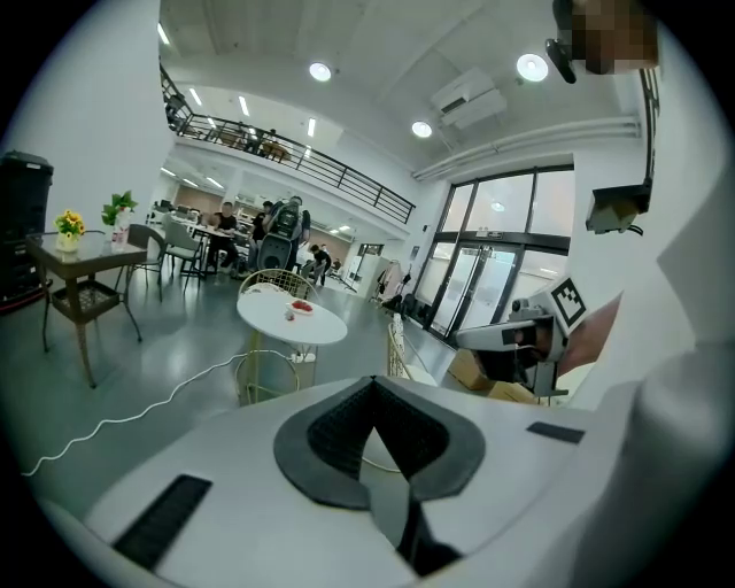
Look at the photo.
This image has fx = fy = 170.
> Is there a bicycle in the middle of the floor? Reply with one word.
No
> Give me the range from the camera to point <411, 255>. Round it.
5.2 m
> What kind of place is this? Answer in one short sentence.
It is a large, bright indoor space with white walls and an upper balcony.
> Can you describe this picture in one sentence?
A wide-angle view past a dark gripper shows a spacious room with small tables and chairs, flowers on a side table, people gathered in the background, and tall glass doors to the right.
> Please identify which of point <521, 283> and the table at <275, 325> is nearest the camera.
The table at <275, 325>
